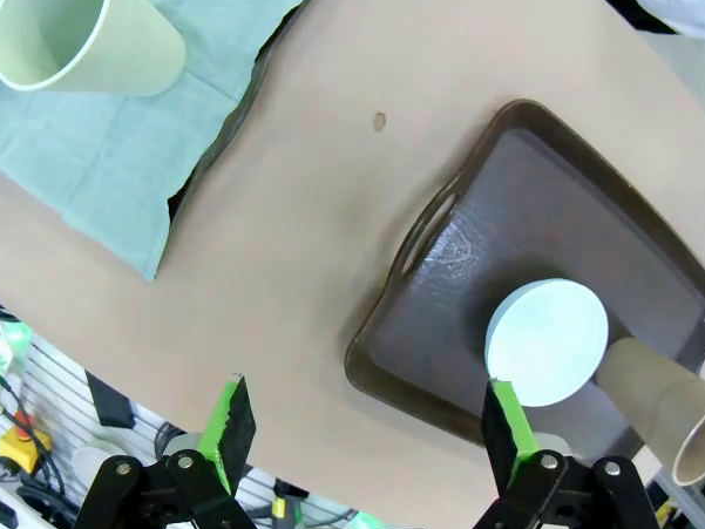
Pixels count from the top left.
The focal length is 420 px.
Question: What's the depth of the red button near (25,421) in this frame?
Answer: Its depth is about 0.516 metres.

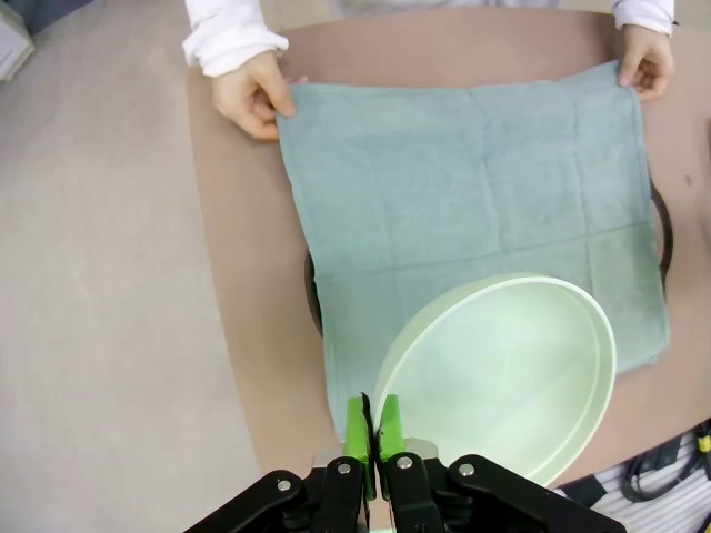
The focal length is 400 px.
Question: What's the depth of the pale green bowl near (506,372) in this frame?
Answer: Its depth is about 0.165 metres.

